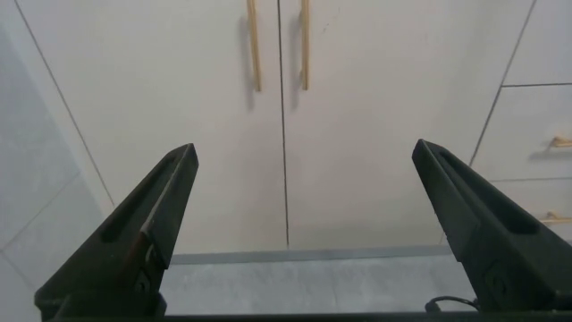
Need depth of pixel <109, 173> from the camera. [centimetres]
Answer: about 60.5 centimetres
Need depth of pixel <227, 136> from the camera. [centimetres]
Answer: about 56.4 centimetres
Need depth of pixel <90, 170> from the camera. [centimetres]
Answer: about 60.0 centimetres
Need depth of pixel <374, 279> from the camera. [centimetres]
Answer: about 80.4 centimetres
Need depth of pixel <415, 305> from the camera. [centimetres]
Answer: about 75.4 centimetres
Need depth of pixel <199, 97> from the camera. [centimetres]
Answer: about 51.8 centimetres
